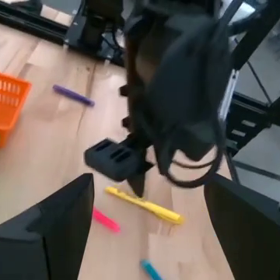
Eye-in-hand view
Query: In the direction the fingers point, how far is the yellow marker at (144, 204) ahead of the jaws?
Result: The forward distance from the fingertips along the gripper's pointing direction to the yellow marker at (144, 204) is 24.9 cm.
